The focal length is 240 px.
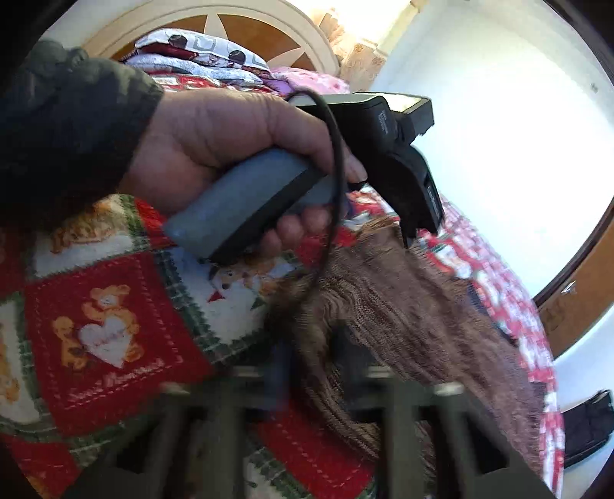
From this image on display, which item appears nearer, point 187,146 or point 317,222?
point 187,146

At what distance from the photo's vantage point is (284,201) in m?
0.118

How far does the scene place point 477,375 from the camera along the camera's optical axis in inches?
5.98

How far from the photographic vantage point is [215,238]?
0.102 m

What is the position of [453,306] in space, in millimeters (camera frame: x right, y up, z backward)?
(151, -44, -211)

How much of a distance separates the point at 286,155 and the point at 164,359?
0.114 m

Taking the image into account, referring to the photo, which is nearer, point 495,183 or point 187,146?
point 187,146

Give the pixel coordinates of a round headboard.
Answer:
[230, 23]

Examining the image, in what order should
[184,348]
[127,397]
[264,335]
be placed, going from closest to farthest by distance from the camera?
[127,397]
[184,348]
[264,335]

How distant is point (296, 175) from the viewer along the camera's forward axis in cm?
11.6

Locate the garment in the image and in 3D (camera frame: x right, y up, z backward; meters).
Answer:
[403,307], at (0.071, -0.033, -0.166)

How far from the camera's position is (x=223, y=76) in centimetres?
57.9

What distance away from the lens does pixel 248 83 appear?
65.0 cm

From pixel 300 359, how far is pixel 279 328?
0.068 feet

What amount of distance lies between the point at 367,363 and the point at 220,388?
56 mm

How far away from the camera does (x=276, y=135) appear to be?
0.321 ft

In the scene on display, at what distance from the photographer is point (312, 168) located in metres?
0.120

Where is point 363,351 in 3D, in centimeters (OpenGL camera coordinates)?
(2.3, -3.7, -9.4)

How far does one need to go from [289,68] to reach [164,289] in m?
1.411
